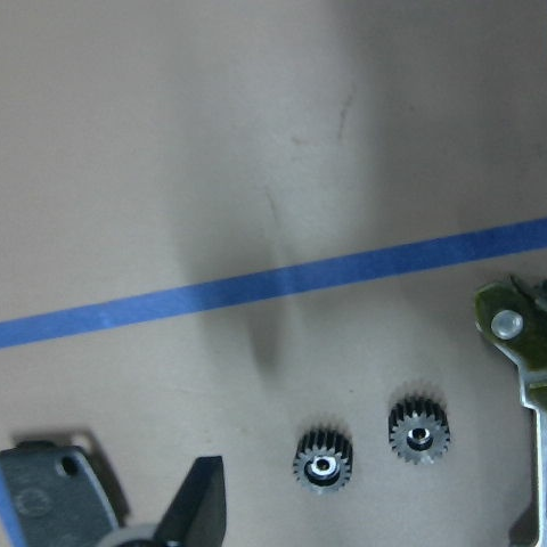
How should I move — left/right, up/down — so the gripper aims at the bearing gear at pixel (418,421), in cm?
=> 1.5 centimetres to the right / 0.3 centimetres up
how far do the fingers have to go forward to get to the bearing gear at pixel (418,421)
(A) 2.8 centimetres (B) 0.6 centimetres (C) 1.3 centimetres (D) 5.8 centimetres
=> A
